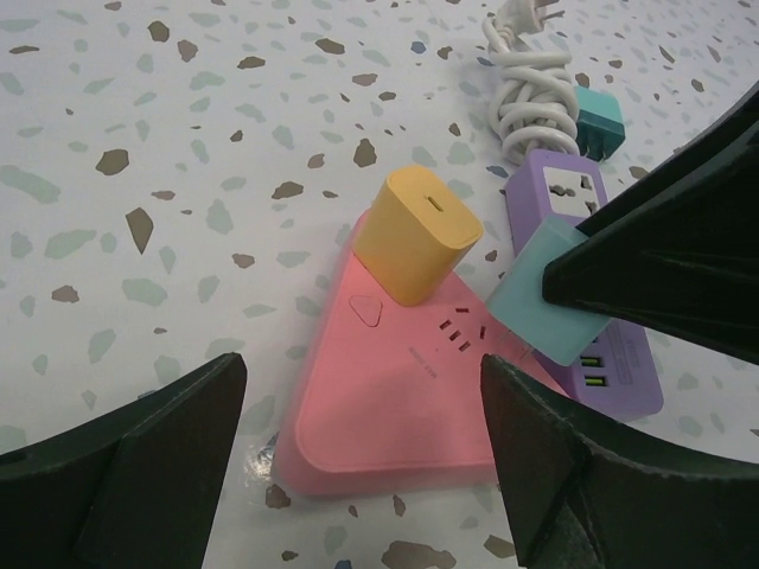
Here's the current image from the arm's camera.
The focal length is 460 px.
(1) How far is the pink power strip from the closed-fingertip point along each camera axis (x right, y down, z forward)? Report x, y, z in mm, measured from the fingertips.
Solution: [8, 23, 20]
(2) how far away is the yellow plug from the gripper's fingertips in x, y and z? use mm and camera axes x right, y down, z forward, measuring from the fingertips.
Solution: [20, -46, 28]
